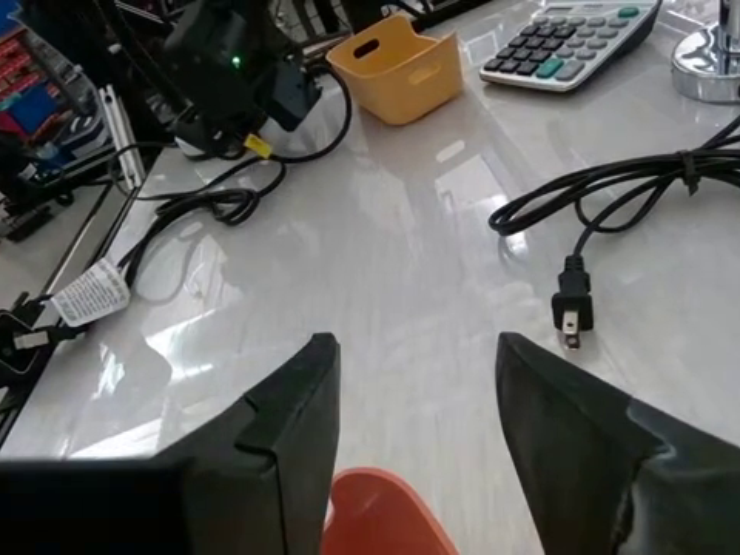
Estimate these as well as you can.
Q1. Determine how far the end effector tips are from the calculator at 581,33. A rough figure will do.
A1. 0.45 metres

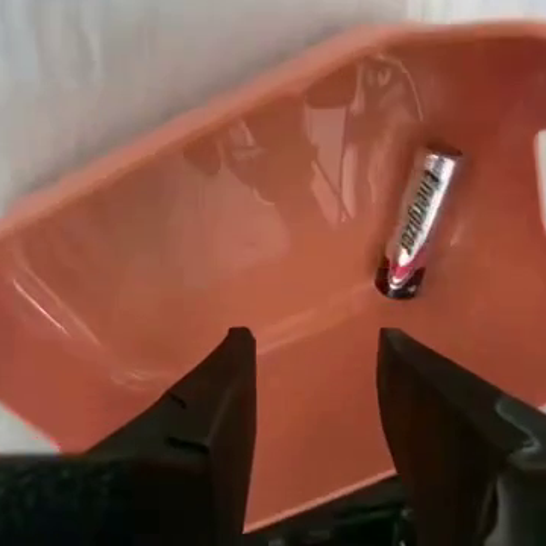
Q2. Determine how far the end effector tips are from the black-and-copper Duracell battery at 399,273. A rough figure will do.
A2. 0.08 metres

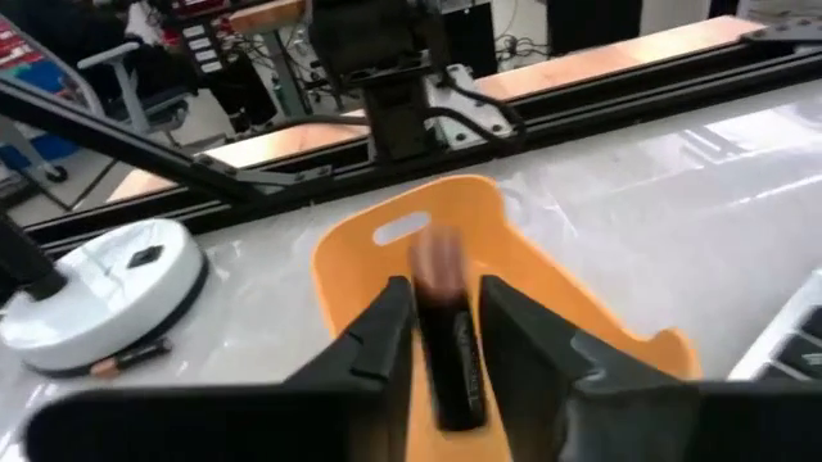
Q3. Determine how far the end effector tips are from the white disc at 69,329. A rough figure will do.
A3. 0.26 metres

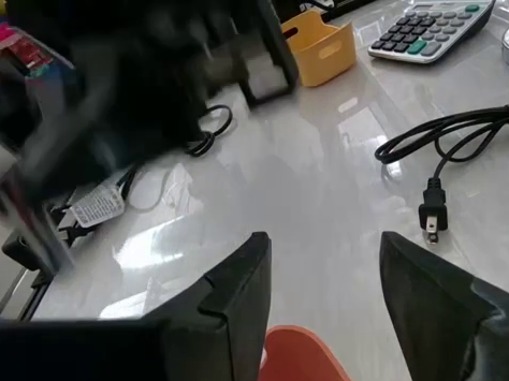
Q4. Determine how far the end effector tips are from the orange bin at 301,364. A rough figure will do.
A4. 0.11 metres

